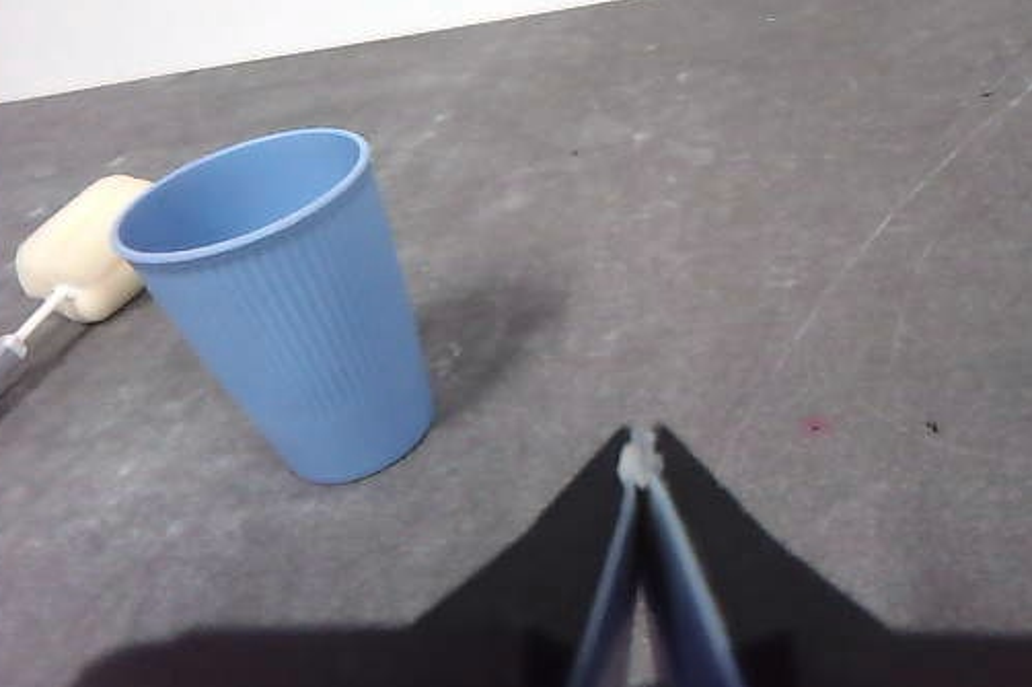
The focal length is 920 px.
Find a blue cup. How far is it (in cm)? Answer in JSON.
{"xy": [260, 243], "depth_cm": 26.1}
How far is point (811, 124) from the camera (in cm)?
49.3
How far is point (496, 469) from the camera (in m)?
0.32
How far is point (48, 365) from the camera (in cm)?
44.2
